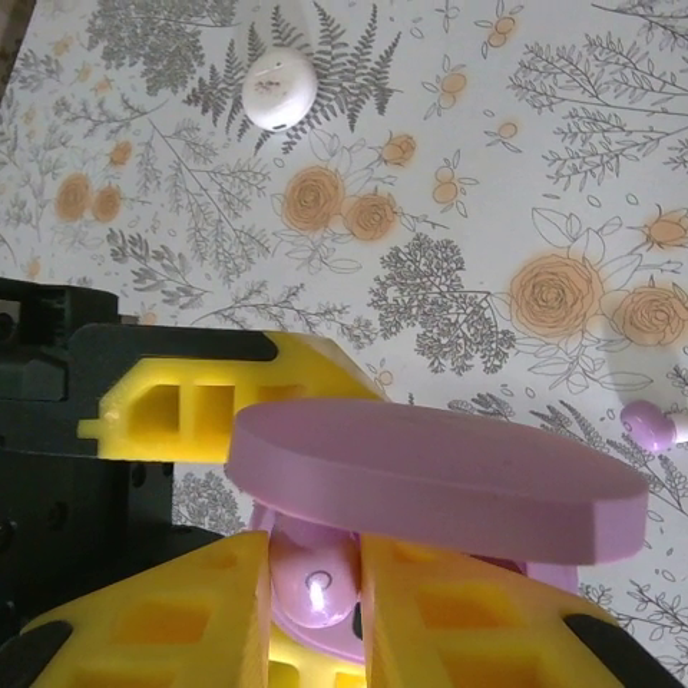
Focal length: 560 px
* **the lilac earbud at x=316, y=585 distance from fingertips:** 0.6 centimeters
